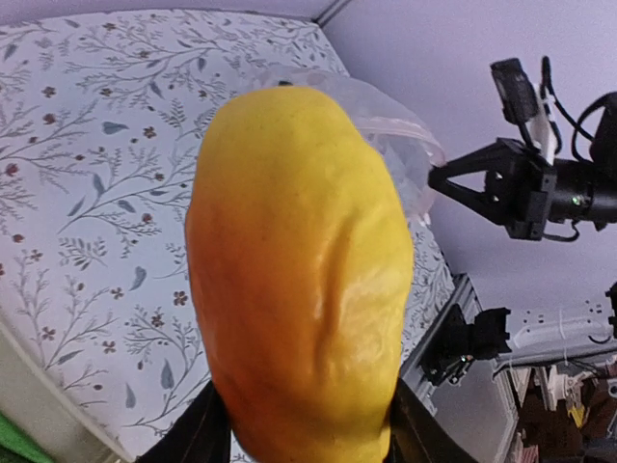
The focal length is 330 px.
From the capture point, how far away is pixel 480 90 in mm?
569

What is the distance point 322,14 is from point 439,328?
0.769m

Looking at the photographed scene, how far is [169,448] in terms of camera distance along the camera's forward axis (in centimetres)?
5.6

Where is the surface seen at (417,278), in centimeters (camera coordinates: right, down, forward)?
(21.7, 9.9, 60.6)

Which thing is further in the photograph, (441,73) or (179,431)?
(441,73)

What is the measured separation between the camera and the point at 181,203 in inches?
14.17

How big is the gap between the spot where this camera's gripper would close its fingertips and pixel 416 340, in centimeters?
52.3

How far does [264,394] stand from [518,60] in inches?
11.22

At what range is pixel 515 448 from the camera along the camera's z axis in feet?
3.114

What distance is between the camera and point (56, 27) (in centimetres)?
29.8

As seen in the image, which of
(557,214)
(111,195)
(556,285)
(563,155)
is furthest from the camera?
(556,285)

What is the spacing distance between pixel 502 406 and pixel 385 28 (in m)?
1.034

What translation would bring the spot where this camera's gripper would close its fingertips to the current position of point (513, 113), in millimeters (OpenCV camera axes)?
(170, -145, 128)

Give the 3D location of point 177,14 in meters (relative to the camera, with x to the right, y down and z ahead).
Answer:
(-0.210, -0.348, 0.434)

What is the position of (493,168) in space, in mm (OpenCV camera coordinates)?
(157, -49, 243)

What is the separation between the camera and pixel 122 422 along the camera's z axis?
0.245 metres

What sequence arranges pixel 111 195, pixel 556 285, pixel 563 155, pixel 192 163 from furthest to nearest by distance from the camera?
pixel 556 285, pixel 563 155, pixel 192 163, pixel 111 195

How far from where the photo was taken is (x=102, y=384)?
0.812ft

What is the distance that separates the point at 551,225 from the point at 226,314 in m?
0.744

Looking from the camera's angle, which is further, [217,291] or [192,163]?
[192,163]

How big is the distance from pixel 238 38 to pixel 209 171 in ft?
1.805

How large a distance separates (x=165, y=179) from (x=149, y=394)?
0.236m

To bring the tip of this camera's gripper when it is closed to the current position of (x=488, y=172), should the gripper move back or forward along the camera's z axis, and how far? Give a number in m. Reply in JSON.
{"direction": "forward", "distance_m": 0.162}

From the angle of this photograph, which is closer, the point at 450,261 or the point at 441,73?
the point at 441,73

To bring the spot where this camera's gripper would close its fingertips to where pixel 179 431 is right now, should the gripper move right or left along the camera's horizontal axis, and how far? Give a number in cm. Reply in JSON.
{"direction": "left", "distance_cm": 2.9}

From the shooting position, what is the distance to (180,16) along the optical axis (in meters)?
0.436

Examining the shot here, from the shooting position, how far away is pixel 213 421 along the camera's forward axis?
73 millimetres
